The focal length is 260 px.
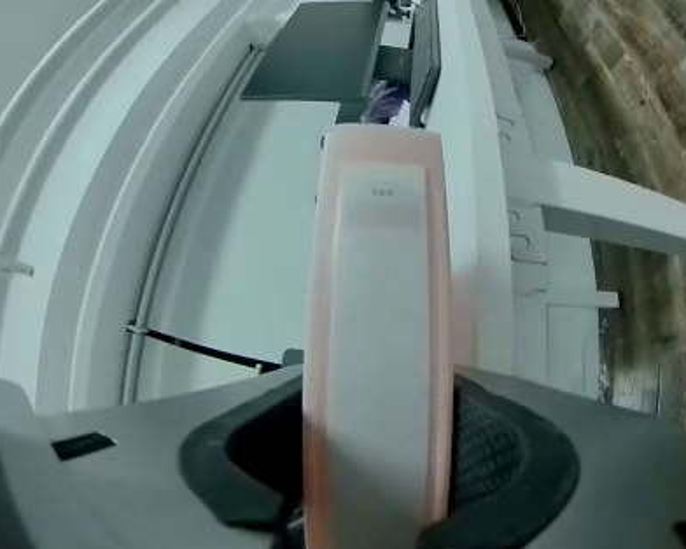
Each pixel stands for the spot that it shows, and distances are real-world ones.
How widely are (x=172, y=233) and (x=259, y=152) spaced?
0.55 metres

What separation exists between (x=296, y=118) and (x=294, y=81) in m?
0.72

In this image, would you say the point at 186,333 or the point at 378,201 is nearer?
the point at 378,201

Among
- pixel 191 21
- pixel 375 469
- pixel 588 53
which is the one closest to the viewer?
pixel 375 469

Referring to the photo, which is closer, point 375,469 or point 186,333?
point 375,469

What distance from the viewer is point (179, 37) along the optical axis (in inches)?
40.61

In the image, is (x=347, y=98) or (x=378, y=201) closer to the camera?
(x=378, y=201)

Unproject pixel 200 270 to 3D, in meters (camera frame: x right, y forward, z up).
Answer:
(-0.595, 1.065, 0.007)

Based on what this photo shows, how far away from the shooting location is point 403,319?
0.288 ft

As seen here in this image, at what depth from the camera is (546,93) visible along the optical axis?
86.9cm

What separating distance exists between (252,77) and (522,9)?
185.6 cm

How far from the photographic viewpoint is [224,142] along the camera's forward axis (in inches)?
46.98

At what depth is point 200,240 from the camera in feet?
3.58

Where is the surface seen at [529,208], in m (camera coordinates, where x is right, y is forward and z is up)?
(0.137, 0.161, 0.045)

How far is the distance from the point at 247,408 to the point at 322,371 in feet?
0.09

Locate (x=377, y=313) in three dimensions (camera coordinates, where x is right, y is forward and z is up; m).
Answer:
(0.011, 0.089, -0.013)

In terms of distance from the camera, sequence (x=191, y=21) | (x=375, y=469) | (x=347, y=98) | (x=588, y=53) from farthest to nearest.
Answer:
(x=191, y=21), (x=588, y=53), (x=347, y=98), (x=375, y=469)

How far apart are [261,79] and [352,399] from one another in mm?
734

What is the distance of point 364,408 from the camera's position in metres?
0.09

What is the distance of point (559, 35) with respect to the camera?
2.336 feet

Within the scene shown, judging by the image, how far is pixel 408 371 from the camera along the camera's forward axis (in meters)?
0.09

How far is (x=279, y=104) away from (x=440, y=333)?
1.50 meters

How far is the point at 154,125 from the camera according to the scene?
105.2 centimetres
